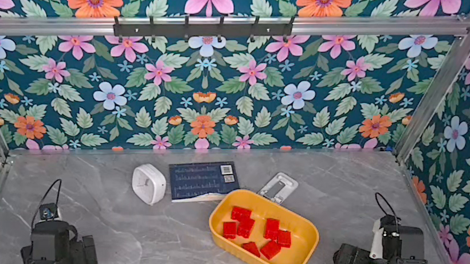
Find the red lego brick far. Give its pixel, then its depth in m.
(242, 216), 1.052 m
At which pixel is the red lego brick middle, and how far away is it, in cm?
(271, 226), 103.5 cm
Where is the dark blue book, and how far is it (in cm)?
(188, 182), 113.9 cm
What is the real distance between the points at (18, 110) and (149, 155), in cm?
38.0
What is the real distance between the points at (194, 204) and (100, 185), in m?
0.263
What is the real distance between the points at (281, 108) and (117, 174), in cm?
48.6
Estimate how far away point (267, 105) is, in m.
1.136
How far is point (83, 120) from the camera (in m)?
1.174
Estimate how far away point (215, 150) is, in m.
1.256
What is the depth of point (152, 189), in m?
1.045
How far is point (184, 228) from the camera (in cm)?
105.9
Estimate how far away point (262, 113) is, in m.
1.163
